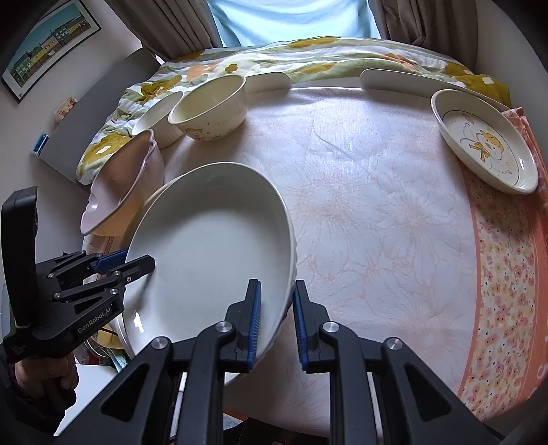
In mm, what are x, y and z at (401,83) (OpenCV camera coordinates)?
(173, -204, 192)

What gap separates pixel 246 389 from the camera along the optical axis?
0.131m

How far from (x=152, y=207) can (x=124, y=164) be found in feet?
0.598

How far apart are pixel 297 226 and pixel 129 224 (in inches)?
7.24

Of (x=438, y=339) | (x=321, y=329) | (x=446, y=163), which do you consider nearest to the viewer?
(x=321, y=329)

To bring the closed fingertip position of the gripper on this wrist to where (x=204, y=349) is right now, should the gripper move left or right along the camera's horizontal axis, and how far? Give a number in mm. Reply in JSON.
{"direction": "left", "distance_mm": 25}

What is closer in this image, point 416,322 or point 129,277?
point 416,322

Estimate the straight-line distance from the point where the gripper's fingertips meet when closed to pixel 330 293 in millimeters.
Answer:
43

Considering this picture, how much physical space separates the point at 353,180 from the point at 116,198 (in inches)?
13.77

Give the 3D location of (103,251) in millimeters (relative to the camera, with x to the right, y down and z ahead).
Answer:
(-275, 29, 254)

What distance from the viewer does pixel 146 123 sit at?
304mm

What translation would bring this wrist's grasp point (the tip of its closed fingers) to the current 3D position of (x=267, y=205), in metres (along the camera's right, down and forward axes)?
(-0.006, -0.054, 0.008)

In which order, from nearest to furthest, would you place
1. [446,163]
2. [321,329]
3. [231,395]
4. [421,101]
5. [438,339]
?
[321,329] < [438,339] < [231,395] < [446,163] < [421,101]

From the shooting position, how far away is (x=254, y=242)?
0.136m

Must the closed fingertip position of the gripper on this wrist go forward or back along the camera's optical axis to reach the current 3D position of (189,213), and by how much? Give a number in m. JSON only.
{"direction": "forward", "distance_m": 0.041}

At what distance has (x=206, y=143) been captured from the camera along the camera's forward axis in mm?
264

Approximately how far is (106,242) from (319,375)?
0.341 m

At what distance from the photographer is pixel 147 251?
171mm

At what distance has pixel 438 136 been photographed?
167mm

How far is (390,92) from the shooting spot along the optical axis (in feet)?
0.690

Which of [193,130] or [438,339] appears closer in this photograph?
[438,339]

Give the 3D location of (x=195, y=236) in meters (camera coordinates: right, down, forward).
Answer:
(-0.064, 0.002, 0.160)

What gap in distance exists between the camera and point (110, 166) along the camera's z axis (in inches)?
10.11

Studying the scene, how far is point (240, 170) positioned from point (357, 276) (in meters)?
0.116

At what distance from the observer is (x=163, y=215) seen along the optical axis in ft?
0.575

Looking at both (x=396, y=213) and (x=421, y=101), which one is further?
(x=421, y=101)

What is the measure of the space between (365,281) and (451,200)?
0.376 feet
